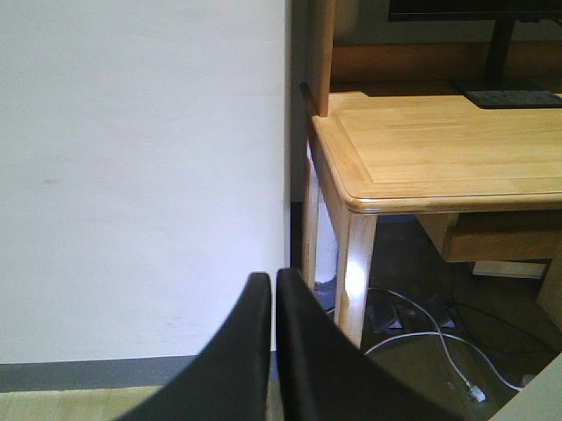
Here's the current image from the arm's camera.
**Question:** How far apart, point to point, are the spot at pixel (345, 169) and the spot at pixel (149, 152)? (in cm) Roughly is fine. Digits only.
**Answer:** 39

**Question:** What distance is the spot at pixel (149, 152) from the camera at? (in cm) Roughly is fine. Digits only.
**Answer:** 81

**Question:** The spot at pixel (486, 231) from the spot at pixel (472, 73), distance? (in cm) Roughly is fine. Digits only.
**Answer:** 53

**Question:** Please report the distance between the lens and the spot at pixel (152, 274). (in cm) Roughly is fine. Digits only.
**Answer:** 96

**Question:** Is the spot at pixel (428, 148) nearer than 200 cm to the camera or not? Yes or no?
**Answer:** yes

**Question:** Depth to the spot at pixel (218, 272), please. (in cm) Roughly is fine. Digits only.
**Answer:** 96

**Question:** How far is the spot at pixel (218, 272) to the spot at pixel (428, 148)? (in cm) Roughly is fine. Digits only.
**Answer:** 52

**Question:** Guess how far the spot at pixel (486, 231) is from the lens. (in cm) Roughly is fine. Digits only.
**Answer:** 59

